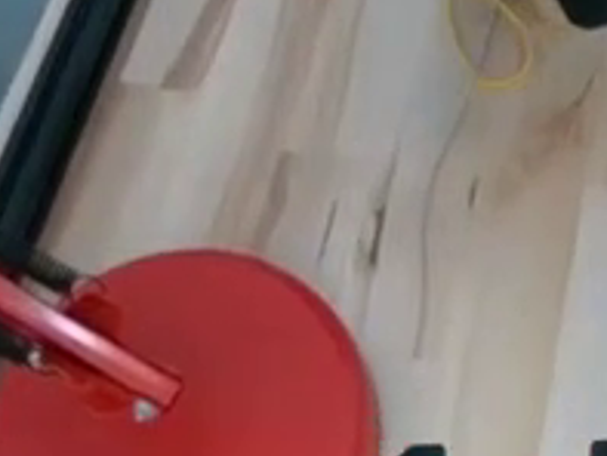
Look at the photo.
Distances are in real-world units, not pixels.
### Distance of the point at <272, 13> relative to the point at <321, 260>?
134 millimeters

### Distance of the point at <180, 16> relative to the point at <20, 321>?
227 millimeters

### Distance of the point at <463, 167> relative to the point at <457, 278>?
51 millimeters

### Would you say the point at <20, 321> is behind the point at <321, 260>, depth-wise, from the camera's view?
No

### Of the point at <272, 13> and the point at <463, 167>, which lies nearer to the camera?
The point at <463, 167>

### Along the viewing direction, how far away is the point at <115, 454>?
357 millimeters

### what is distance of the point at <457, 278> to the camera
391 millimeters

### does the point at <180, 16> sit further than 200 millimeters away from the lens
Yes

